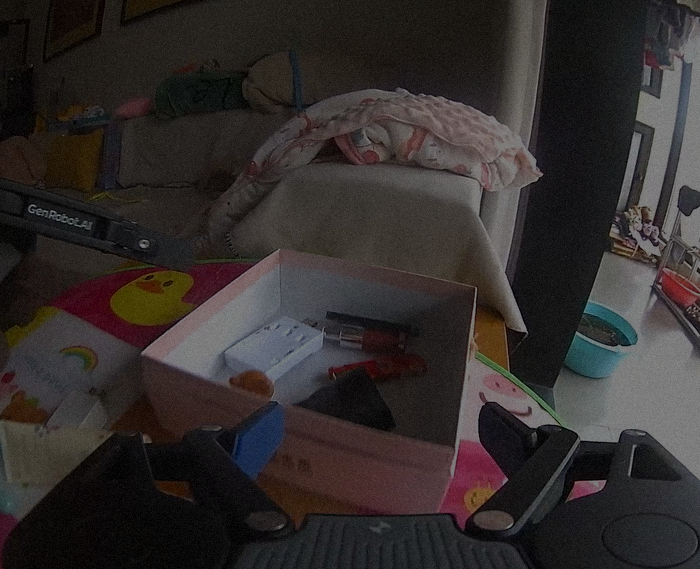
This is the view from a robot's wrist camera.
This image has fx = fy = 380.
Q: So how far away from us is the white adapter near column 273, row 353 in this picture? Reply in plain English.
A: Along the camera's viewing axis, the white adapter near column 273, row 353 is 308 millimeters out.
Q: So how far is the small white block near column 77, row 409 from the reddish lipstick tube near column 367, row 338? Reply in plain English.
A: Between the small white block near column 77, row 409 and the reddish lipstick tube near column 367, row 338, the distance is 250 millimeters.
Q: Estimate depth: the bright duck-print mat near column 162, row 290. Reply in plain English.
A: The bright duck-print mat near column 162, row 290 lies at roughly 426 millimeters from the camera.
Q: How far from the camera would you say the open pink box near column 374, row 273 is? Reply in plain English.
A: Seen from the camera, the open pink box near column 374, row 273 lies at a depth of 356 millimeters.
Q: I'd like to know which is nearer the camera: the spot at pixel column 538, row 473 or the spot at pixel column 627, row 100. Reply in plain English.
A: Looking at the spot at pixel column 538, row 473 and the spot at pixel column 627, row 100, what sits nearer the lens is the spot at pixel column 538, row 473.
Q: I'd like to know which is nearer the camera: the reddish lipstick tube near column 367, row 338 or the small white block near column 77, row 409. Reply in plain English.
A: Checking the reddish lipstick tube near column 367, row 338 against the small white block near column 77, row 409, the one with less depth is the small white block.
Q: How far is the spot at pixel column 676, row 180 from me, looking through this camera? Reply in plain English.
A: The spot at pixel column 676, row 180 sits 2411 millimeters from the camera.
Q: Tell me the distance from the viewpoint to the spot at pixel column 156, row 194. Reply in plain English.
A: From the viewpoint of this photo, the spot at pixel column 156, row 194 is 1098 millimeters away.
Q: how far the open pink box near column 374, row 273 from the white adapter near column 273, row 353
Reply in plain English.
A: The distance from the open pink box near column 374, row 273 to the white adapter near column 273, row 353 is 118 millimeters.
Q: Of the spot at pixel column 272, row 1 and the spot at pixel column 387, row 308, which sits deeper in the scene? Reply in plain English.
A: Comparing the spot at pixel column 272, row 1 with the spot at pixel column 387, row 308, the object at greater depth is the spot at pixel column 272, row 1.
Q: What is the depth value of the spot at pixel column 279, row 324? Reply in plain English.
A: From the viewpoint of this photo, the spot at pixel column 279, row 324 is 346 millimeters away.
